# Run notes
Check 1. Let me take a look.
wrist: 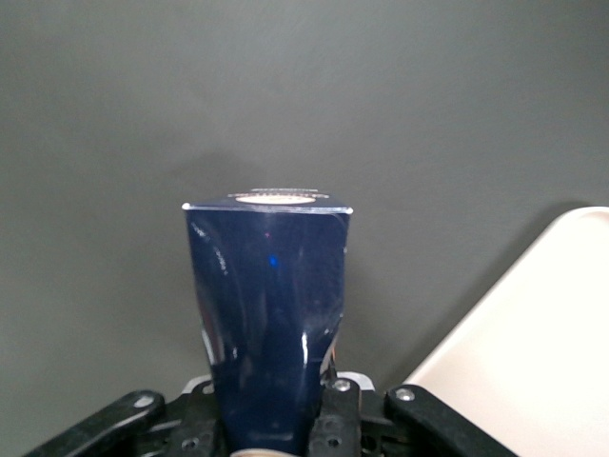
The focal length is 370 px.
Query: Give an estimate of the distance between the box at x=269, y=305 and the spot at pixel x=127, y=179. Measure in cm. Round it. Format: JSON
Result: {"answer_cm": 25}
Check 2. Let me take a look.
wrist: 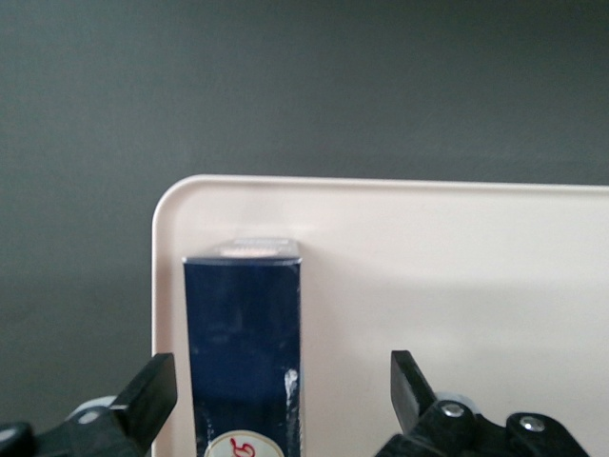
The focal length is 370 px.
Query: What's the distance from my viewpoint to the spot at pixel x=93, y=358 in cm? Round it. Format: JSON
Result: {"answer_cm": 25}
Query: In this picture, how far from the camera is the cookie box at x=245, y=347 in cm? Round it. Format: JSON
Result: {"answer_cm": 17}
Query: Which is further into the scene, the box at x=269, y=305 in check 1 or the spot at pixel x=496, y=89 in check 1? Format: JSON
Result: {"answer": "spot at pixel x=496, y=89 in check 1"}
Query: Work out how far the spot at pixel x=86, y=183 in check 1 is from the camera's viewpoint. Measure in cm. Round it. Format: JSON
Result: {"answer_cm": 29}
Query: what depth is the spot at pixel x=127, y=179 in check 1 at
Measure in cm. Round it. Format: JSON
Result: {"answer_cm": 29}
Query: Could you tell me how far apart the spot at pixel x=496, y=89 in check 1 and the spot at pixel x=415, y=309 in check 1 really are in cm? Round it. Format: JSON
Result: {"answer_cm": 18}
